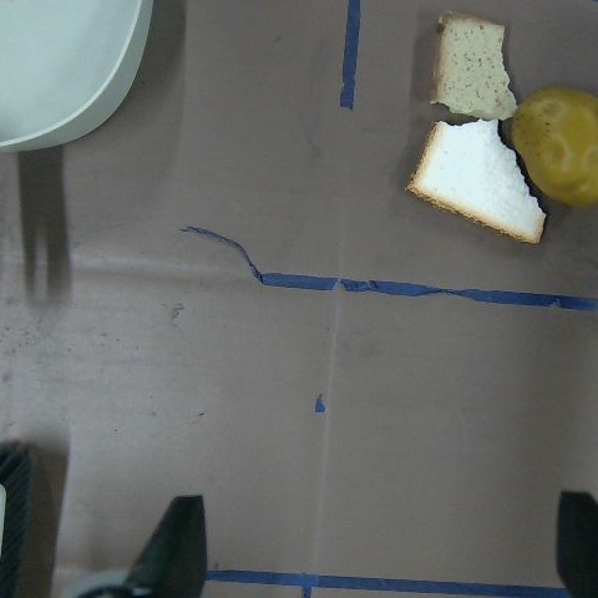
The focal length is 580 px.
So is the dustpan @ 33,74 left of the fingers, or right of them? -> Left!
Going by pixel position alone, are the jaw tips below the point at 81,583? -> No.
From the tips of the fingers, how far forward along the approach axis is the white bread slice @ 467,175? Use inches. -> 11.4in in the pointing direction.
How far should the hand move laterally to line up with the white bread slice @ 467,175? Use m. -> Best guess: 0.085m right.
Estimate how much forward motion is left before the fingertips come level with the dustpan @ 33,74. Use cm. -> About 29.1cm, forward only.
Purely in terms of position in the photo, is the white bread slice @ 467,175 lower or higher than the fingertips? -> The white bread slice @ 467,175 is higher in the photo.
